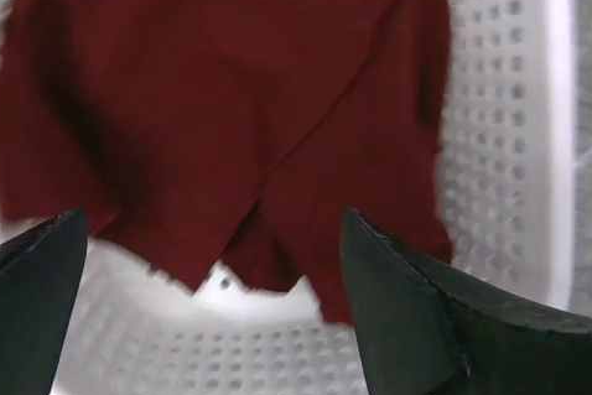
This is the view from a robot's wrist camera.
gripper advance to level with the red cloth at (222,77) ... 9.1 centimetres
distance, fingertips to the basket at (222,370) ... 13.3 centimetres
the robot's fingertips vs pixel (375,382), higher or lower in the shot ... higher
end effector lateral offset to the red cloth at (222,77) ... right 0.2 centimetres
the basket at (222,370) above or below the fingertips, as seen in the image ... below
